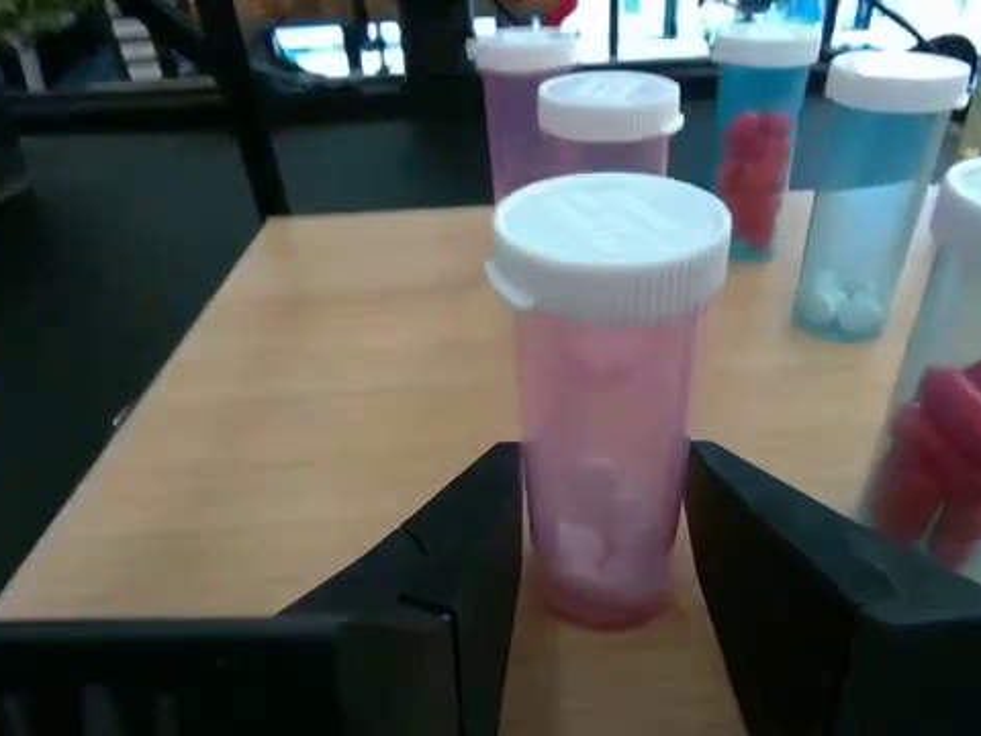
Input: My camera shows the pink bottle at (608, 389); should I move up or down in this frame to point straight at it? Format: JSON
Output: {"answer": "up"}
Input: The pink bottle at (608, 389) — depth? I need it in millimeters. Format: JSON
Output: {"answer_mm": 76}
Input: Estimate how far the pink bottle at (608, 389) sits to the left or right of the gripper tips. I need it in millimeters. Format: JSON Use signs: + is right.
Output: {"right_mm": -5}
